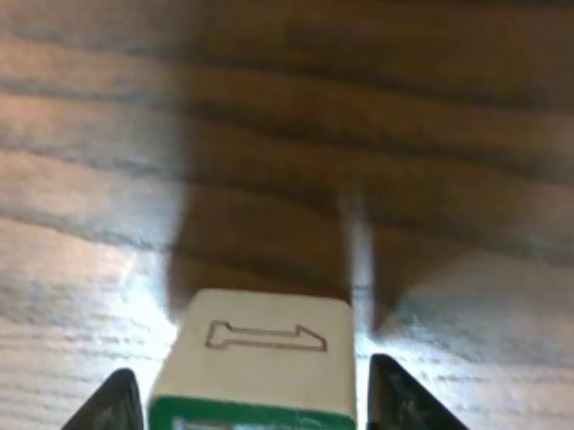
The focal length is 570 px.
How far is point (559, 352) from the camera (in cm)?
10.1
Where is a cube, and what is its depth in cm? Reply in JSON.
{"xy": [254, 408], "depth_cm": 7.8}
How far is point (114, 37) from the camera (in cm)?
9.4
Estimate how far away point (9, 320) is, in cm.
11.7
